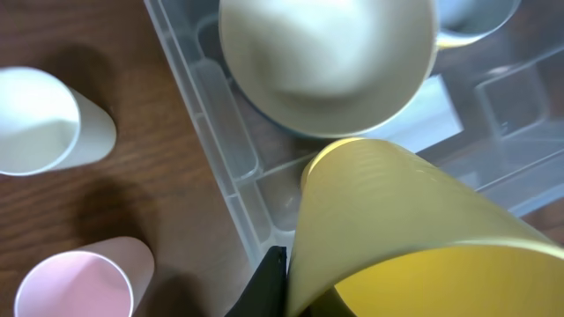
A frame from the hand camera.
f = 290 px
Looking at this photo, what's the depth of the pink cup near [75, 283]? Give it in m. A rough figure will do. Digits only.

0.25

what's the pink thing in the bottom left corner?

a pink cup

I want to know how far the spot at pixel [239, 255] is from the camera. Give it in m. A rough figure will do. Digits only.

0.30

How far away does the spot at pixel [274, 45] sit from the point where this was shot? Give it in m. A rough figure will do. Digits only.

0.28

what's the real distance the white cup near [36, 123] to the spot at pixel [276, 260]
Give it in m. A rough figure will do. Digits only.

0.27

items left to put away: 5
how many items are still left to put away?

5 items

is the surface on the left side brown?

yes, it's brown

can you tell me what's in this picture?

a close-up view of several pale and colored cups, some on a brown wooden surface and some in or above a grey rack or bin, with a big yellow one right in front of the camera.

